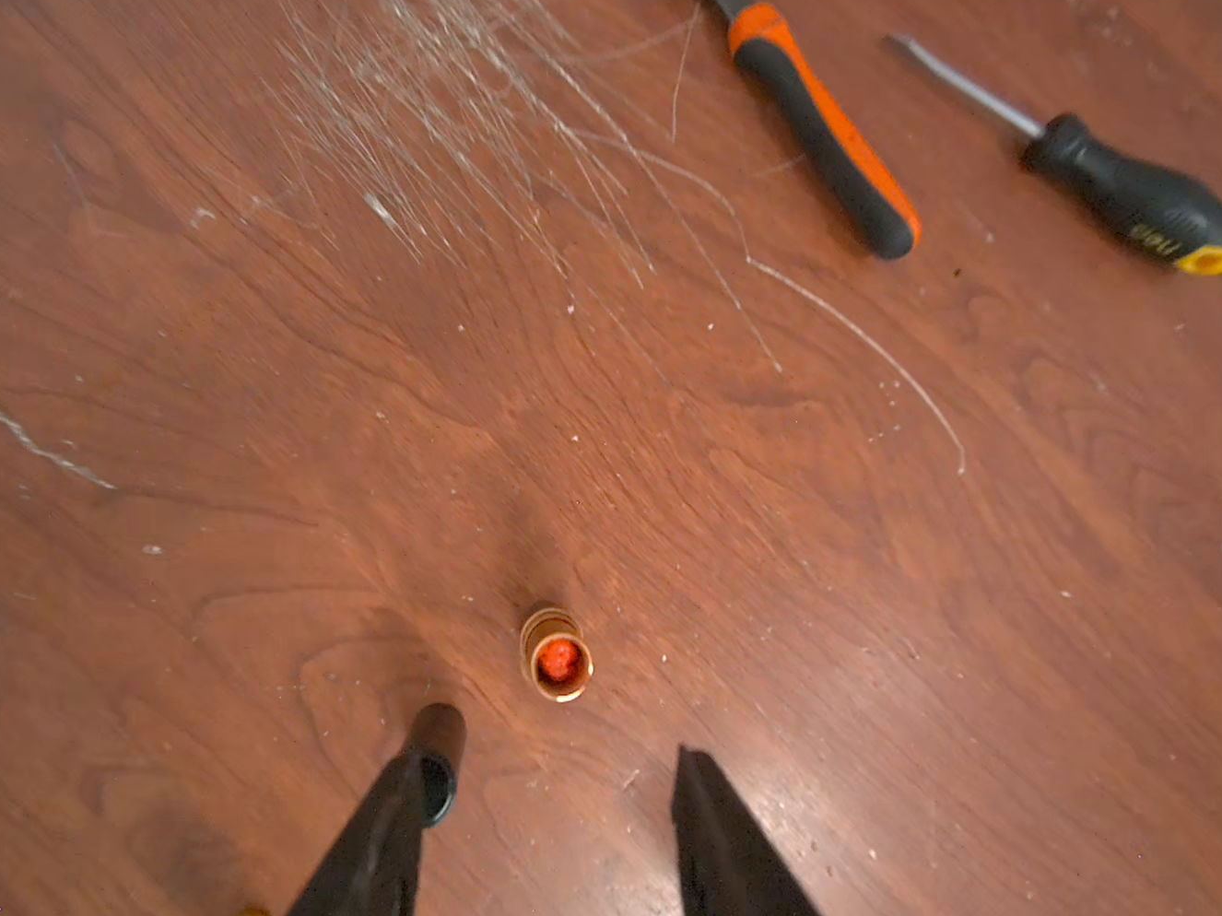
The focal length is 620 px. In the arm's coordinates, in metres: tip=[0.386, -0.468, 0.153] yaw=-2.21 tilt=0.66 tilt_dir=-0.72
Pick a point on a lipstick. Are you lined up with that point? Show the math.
Lipstick: pixel (556, 658)
Where the gripper would land if lowered straight down: (538, 668)
Offset right in the picture ≈ 0.006 m
Offset up in the picture ≈ 0.002 m
Picture right, in the arm's axes = (cos(yaw), sin(yaw)) = (cos(-2.21), sin(-2.21)) = (-0.597, -0.803)
Picture up, in the arm's axes = (-sin(yaw), cos(yaw)) = (0.803, -0.597)
Move = offset right × picture right + offset up × picture up = 0.006 × (-0.597, -0.803) + 0.002 × (0.803, -0.597) = (-0.002, -0.006) m
Goal = tip + move = (0.386, -0.468) + (-0.002, -0.006) = (0.384, -0.474) m
Distance to move = √((-0.002)² + (-0.006)²) = 0.006 m
Lined up (within 0.02 m)? 0.006 < 0.02, so yes
